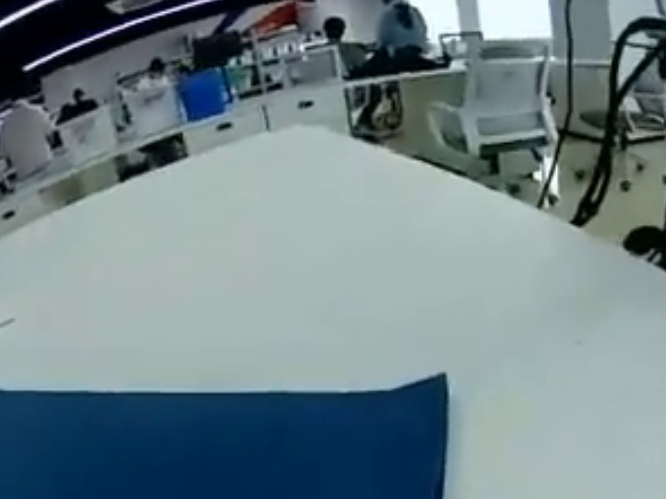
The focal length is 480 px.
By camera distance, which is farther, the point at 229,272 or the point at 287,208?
the point at 287,208

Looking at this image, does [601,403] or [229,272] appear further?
[229,272]

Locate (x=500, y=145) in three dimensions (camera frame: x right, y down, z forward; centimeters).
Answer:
(79.3, -52.8, 218.8)

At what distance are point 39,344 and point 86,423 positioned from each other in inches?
5.94

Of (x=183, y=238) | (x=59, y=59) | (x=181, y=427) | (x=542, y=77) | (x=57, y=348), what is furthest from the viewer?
(x=59, y=59)

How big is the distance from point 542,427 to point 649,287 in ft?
0.389

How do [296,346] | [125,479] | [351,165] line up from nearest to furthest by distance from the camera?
[125,479] < [296,346] < [351,165]

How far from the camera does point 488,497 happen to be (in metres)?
0.126

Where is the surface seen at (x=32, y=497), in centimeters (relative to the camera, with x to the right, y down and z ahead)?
(-14.6, 10.5, 16.8)

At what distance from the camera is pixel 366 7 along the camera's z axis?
228.94 inches

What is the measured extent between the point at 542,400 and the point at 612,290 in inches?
3.66

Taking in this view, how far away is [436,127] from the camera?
2.414 metres

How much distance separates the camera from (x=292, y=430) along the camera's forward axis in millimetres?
177

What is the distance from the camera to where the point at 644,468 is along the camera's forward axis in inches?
4.59

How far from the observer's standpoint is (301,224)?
1.325ft

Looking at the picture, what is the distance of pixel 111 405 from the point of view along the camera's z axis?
0.222 meters

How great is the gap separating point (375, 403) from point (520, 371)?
0.060m

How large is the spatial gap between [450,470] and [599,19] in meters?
4.084

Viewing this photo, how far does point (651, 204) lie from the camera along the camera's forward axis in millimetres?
2229

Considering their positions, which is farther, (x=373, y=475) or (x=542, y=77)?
(x=542, y=77)

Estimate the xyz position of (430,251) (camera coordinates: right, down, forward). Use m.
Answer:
(0.062, 0.001, 0.299)

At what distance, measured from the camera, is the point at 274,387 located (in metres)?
0.206

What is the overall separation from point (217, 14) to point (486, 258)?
6642 mm
